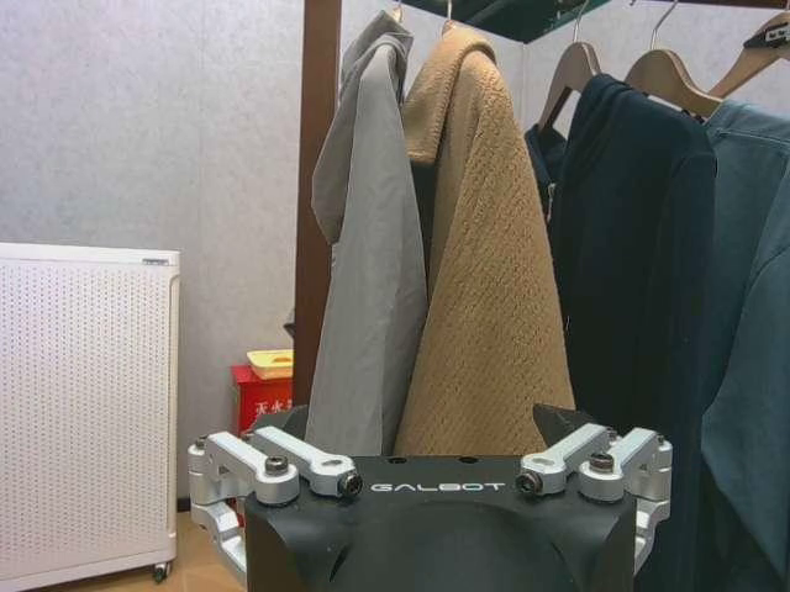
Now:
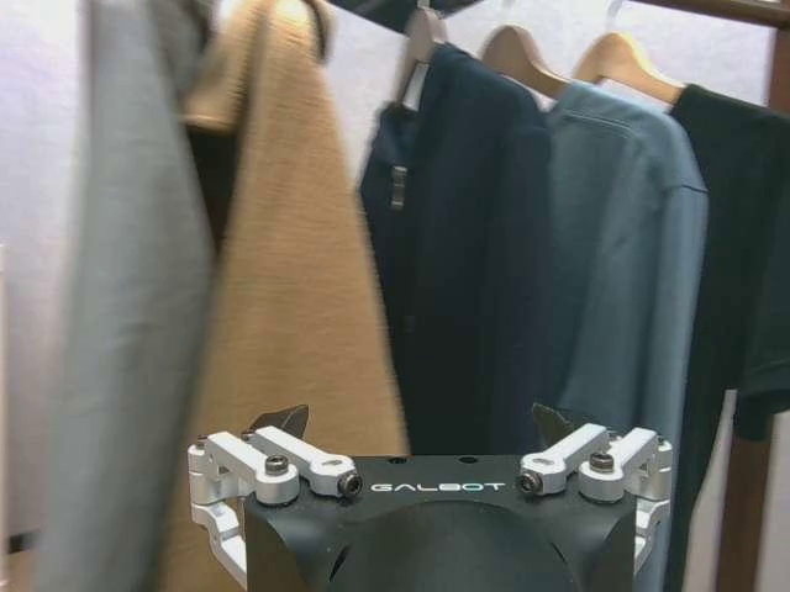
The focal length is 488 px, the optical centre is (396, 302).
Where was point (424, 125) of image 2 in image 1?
[579, 147]
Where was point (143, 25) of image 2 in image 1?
[390, 81]
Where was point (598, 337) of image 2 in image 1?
[763, 340]
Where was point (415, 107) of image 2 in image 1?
[565, 130]
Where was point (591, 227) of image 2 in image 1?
[749, 237]
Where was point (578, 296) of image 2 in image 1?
[737, 302]
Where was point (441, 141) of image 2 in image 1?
[598, 161]
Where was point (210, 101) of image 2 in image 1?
[413, 139]
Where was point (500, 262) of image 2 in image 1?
[677, 273]
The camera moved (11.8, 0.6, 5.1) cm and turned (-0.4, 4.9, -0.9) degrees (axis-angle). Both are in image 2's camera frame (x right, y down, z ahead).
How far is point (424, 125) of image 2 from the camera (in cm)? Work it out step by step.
In image 1: (579, 147)
Lens distortion: small
Corrected for the turn = (579, 147) rotated by (0.4, -4.9, 0.9) degrees = (535, 150)
Parallax in x = 535 - 424 = 111 px
Pixels from centre = 535 - 396 = 139 px
Depth = (focal length · move right - pixels from centre · move ahead) / parallax = (488 · 11.8 - 139 · 5.1) / 111 = (5758.4 - 708.9) / 111 = 5049.5 / 111 = 45.5 cm
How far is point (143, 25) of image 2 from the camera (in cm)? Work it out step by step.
In image 1: (390, 81)
Lens distortion: small
Corrected for the turn = (390, 81) rotated by (0.4, -4.9, 0.9) degrees = (352, 75)
Parallax in x = 352 - 143 = 209 px
Pixels from centre = 352 - 396 = -44 px
Depth = (focal length · move right - pixels from centre · move ahead) / parallax = (488 · 11.8 - (-44) · 5.1) / 209 = (5758.4 - (-224.4)) / 209 = 5982.8 / 209 = 28.6 cm
